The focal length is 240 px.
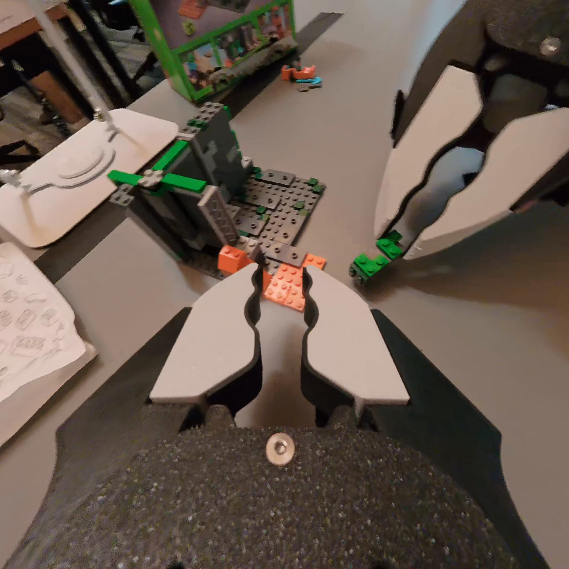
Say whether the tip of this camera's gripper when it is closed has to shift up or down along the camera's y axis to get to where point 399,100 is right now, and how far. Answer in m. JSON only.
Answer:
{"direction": "up", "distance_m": 0.121}

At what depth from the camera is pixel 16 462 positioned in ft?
0.529

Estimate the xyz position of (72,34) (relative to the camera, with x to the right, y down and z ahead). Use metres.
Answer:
(-1.065, -1.258, 1.201)

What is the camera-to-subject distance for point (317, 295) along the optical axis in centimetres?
10.1

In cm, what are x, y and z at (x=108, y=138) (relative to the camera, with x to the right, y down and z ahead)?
(-23.8, -19.7, 32.4)

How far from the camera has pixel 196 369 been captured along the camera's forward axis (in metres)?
0.069

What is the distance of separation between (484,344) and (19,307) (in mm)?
360

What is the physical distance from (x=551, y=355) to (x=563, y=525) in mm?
83

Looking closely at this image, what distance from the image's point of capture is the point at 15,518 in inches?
5.77

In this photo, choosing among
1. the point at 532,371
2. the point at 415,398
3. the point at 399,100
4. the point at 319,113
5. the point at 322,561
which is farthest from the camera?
the point at 319,113

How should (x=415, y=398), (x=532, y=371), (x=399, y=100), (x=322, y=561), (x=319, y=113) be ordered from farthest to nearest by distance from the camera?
(x=319, y=113) > (x=399, y=100) > (x=532, y=371) > (x=415, y=398) > (x=322, y=561)

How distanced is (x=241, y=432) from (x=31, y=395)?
203 mm

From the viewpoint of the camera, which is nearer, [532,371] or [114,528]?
[114,528]

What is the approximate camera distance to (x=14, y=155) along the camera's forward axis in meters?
1.486

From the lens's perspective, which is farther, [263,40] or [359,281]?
[263,40]

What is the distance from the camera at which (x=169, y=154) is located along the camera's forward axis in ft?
0.557

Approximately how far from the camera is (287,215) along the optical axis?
0.221 m

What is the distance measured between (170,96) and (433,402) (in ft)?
1.619

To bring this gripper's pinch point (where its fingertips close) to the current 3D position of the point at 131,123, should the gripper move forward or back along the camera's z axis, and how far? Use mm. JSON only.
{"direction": "forward", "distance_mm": 197}

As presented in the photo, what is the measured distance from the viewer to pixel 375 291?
0.588 ft

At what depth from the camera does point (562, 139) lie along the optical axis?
0.344 feet

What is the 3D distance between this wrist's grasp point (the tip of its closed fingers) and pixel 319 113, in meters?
0.253

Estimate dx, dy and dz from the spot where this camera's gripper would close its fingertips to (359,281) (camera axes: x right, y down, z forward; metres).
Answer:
(0.055, 0.007, 0.028)

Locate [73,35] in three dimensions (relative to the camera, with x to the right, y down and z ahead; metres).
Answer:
(-1.064, -1.260, 1.206)

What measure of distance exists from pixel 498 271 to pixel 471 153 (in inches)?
5.06

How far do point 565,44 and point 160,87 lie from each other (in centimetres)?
48.8

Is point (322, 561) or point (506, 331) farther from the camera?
point (506, 331)
